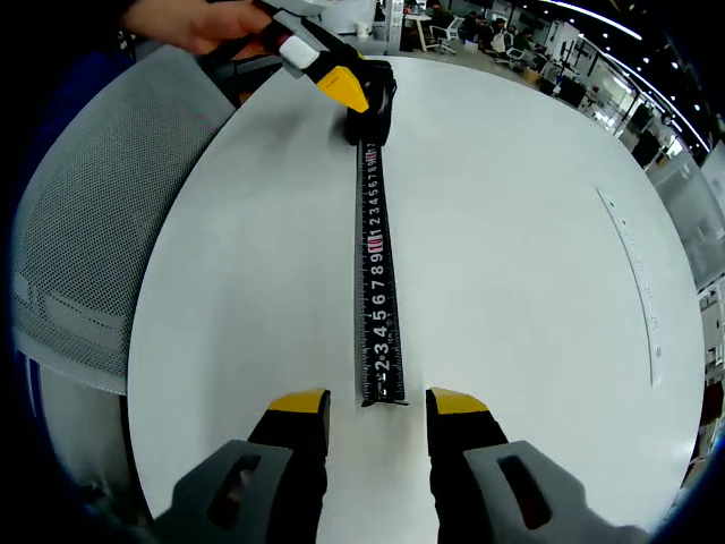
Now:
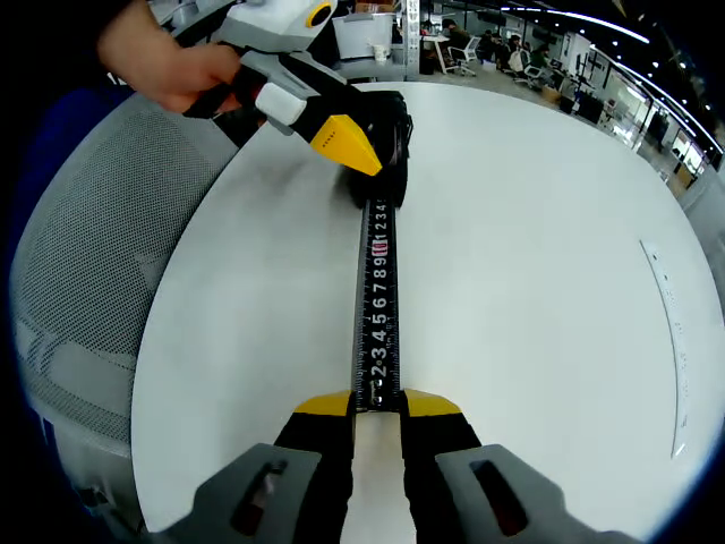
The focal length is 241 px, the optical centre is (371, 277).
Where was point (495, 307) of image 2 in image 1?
[465, 217]
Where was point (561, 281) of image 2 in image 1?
[520, 207]
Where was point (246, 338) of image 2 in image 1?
[258, 244]
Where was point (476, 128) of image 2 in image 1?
[450, 96]
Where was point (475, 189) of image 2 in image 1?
[447, 139]
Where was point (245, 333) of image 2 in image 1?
[257, 241]
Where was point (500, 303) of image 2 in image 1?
[468, 214]
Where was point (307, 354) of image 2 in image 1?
[314, 249]
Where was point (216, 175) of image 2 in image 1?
[216, 131]
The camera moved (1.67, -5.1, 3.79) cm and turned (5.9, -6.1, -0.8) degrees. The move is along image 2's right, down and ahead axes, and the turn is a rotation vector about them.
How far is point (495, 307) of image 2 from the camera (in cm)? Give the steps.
In image 1: (465, 217)
Lens distortion: too large to triangulate
Estimated depth ~ 14.7 cm
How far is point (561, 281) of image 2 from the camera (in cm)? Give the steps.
In image 1: (520, 207)
Lens distortion: too large to triangulate
Estimated depth ~ 15.1 cm
